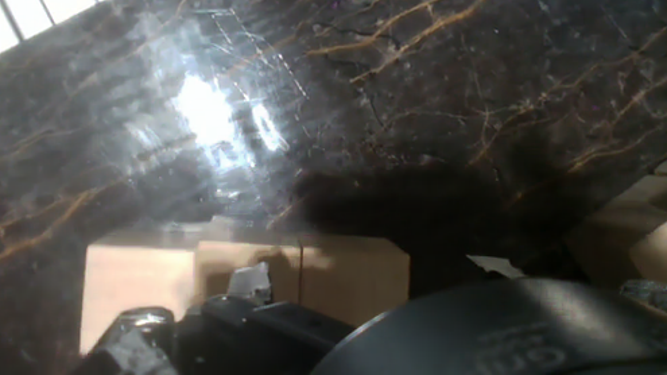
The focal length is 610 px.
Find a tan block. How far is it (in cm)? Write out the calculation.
Position in the image: (355, 271)
Edges: (301, 280), (408, 280)
Size in pixels = 408 - 301 = 107 px
Real size ~ 4.9 cm
Depth = focal length * real size / size in pixels = 610 * 4.9 / 107 = 27.9 cm
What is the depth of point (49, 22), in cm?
33.1
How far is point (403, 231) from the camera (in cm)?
32.8
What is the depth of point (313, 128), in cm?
33.0
